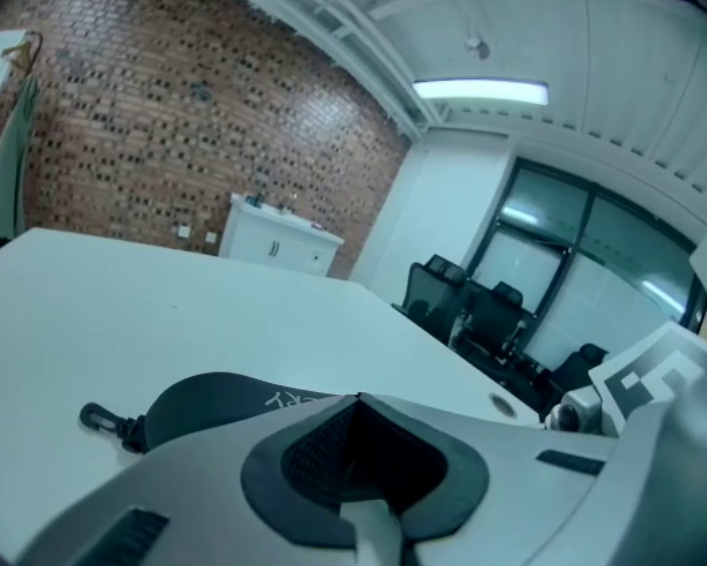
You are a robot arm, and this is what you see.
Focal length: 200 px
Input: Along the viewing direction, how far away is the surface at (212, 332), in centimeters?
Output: Approximately 19 cm.
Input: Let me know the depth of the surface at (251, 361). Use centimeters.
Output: Somewhere near 18 cm.
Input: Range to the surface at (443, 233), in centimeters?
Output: Close to 214 cm.
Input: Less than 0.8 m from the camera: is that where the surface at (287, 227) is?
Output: no
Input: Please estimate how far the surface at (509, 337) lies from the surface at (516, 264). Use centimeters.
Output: That's roughly 80 cm.
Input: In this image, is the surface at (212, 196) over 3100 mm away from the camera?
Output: no
